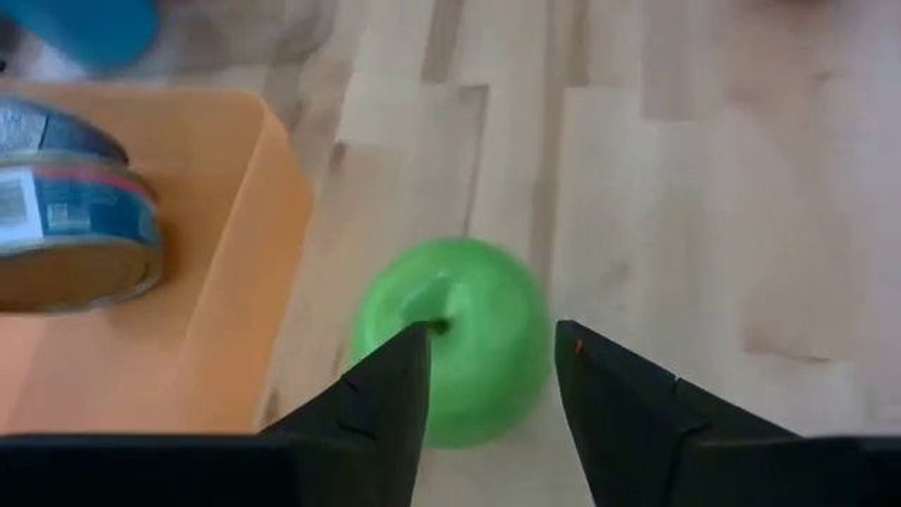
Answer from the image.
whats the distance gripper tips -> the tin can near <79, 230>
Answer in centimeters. About 19.1 cm straight-line.
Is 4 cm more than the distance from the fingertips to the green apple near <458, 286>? no
